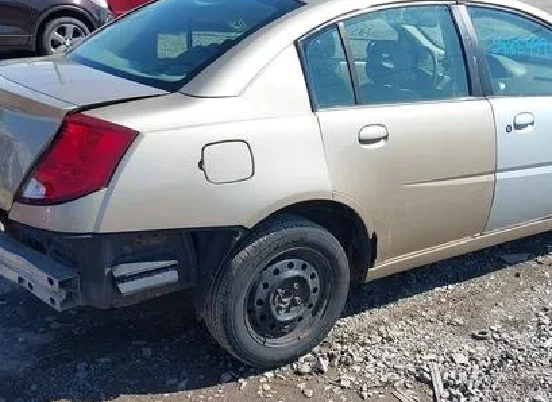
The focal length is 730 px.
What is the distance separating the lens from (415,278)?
14.3ft

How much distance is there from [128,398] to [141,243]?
0.75 meters

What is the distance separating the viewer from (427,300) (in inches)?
162

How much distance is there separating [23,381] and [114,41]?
172 cm

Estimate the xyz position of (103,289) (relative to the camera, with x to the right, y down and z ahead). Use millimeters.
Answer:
(-680, 350, 2965)

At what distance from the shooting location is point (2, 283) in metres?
4.22

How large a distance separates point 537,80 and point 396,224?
1.34 m

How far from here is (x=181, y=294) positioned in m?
4.05

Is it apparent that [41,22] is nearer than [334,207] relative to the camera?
No

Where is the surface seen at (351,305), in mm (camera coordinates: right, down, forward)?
(422, 583, 4072)

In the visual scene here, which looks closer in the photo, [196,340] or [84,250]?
[84,250]

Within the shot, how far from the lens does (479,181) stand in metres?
3.84

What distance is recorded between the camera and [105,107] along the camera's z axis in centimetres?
295

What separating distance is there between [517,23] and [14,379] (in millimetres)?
3209

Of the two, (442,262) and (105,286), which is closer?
(105,286)

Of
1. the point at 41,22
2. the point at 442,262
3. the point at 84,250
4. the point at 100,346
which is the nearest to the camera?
the point at 84,250

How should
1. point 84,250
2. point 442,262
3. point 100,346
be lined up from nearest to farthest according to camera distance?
point 84,250, point 100,346, point 442,262

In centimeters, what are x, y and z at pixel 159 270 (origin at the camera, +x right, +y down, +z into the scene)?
(-47, 28, 304)

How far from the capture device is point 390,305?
406 centimetres

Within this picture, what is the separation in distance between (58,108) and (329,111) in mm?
1151

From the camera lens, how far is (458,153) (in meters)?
3.70

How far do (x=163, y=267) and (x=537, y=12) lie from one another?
2.67 metres

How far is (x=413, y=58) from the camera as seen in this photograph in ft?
12.2
